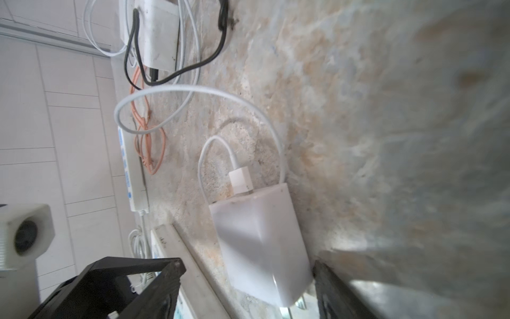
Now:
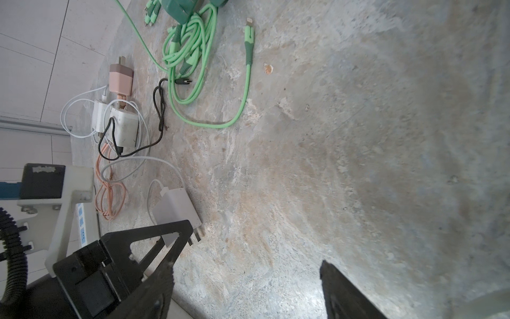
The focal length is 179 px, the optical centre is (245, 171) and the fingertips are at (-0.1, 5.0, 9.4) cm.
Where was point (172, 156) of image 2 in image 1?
[243, 92]
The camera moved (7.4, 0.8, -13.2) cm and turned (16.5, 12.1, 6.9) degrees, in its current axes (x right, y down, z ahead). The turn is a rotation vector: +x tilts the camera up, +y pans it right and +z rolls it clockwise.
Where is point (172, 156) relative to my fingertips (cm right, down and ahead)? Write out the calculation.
Same point in image 1: (243, 92)
Lens distortion: small
Without the rotation = (243, 92) rotated by (-16.5, -12.1, -6.9) degrees = (200, 150)
Parallax in x = 200 − 172 = 28 px
Pixels from centre = 200 − 245 = -45 px
Depth = (focal length × move right − pixels from centre × move ahead) ÷ parallax = (179 × 7.4 − (-45) × (-13.2)) ÷ 28 = (1324.6 − 594) ÷ 28 = 730.6 ÷ 28 = 26.1 cm
Right of the camera ≈ -10.7 cm
Down from the camera ≈ -2.0 cm
Offset = (right, down, depth) − fingertips = (-10.7, -2.0, 26.1) − (-0.1, 5.0, 9.4) = (-10.6, -7.0, 16.7) cm
Between the fingers? no
